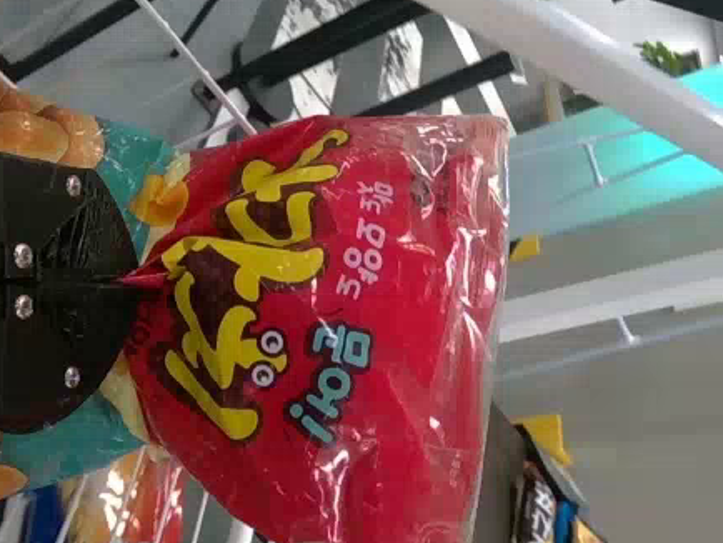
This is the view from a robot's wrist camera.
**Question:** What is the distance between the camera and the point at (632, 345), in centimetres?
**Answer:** approx. 147.0 cm

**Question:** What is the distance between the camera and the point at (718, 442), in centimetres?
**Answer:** approx. 145.2 cm

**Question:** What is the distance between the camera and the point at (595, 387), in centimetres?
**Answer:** approx. 155.6 cm

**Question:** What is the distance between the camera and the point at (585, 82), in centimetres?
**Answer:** approx. 22.3 cm

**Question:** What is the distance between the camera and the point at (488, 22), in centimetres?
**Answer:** approx. 21.2 cm

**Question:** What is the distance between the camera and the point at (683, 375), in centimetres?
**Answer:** approx. 146.6 cm

